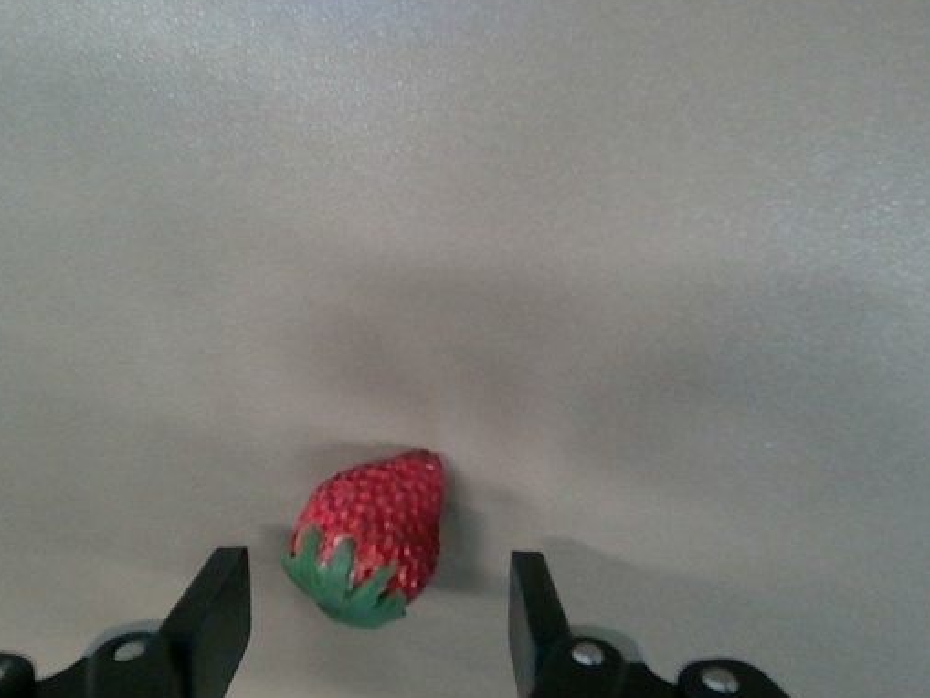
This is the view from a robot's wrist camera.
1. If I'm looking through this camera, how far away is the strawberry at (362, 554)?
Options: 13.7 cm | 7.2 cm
13.7 cm
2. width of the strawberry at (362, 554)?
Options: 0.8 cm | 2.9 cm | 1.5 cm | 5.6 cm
2.9 cm
